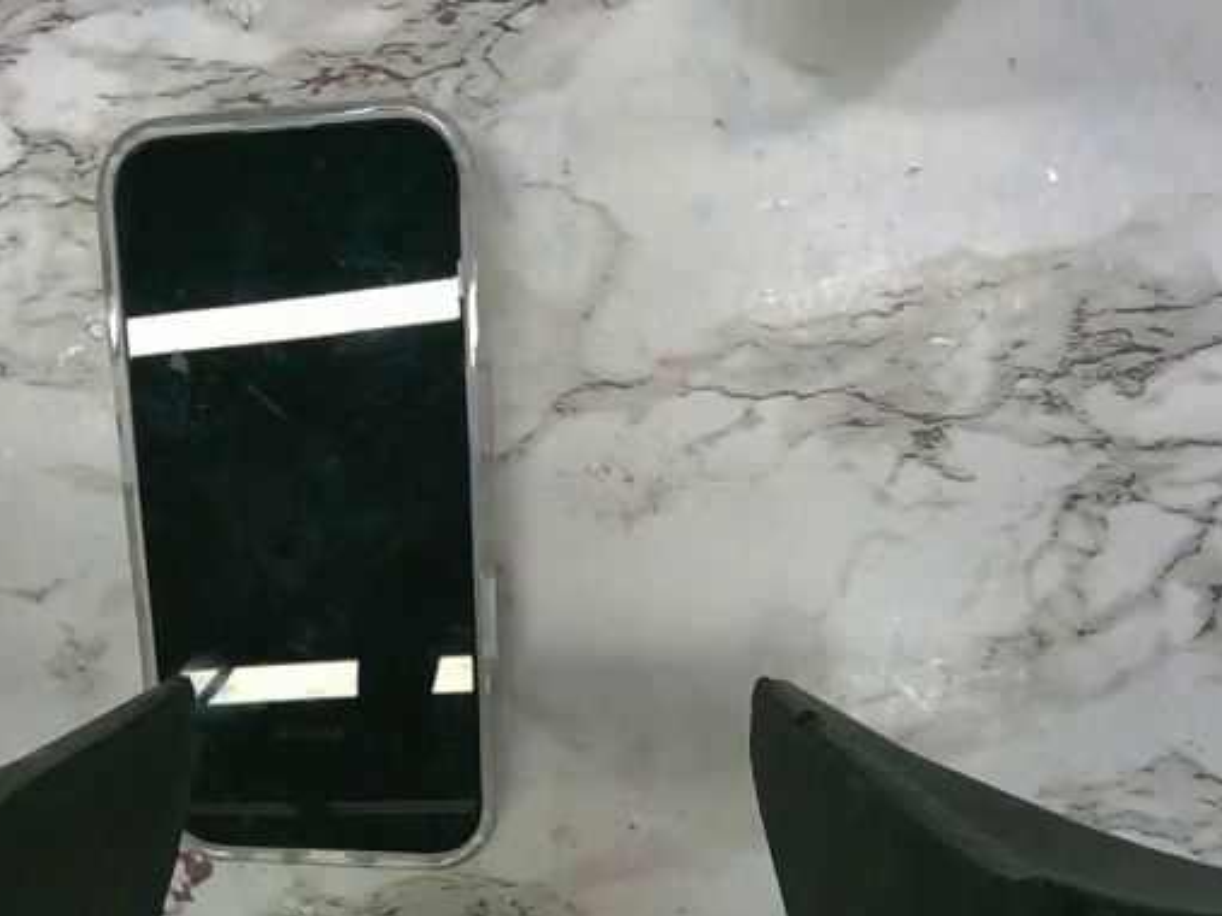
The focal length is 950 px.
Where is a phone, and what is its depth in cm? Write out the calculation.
Position in the image: (292, 276)
Edge pixels: (279, 113), (332, 860)
Span in the image = sqrt((332 - 279)^2 + (860 - 113)^2) = 749 px
Physical span ≈ 15.1 cm
Distance from the camera = focal length * physical span / span in the image = 950 * 15.1 / 749 = 19.2 cm
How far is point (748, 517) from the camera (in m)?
0.188
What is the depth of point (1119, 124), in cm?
16.8
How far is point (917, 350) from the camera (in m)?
0.179
